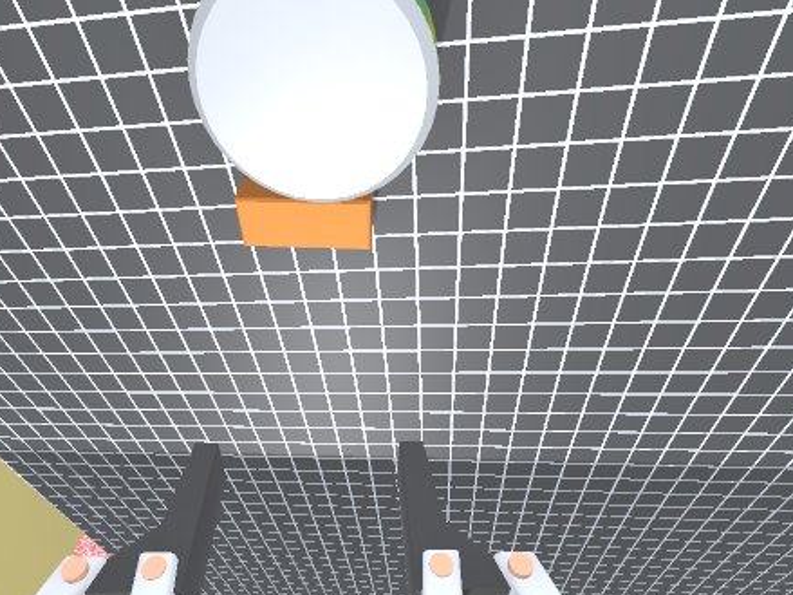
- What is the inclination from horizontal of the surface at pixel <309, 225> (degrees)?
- 0°
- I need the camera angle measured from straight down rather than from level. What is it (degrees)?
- 42°
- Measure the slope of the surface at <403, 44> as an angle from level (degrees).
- 0°
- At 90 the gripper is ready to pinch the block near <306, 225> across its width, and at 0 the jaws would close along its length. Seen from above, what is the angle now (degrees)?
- 2°
